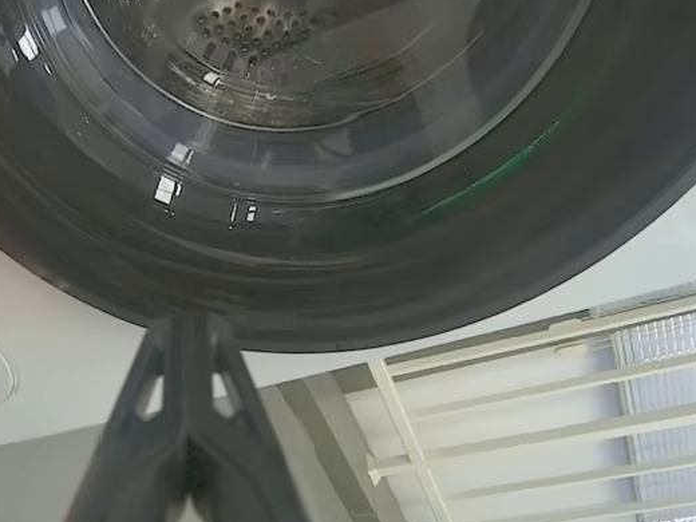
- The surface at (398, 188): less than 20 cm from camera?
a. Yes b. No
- b.
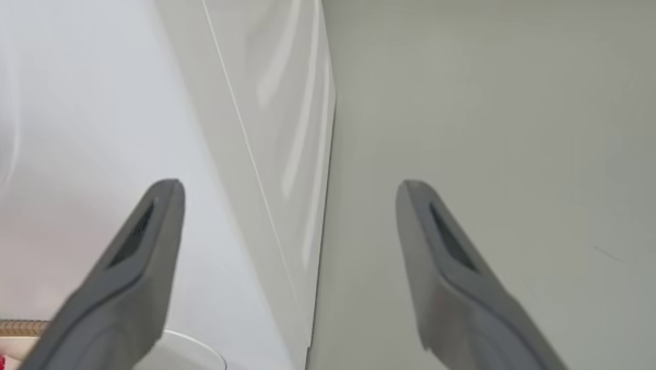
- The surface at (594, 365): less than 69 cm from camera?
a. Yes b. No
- a.
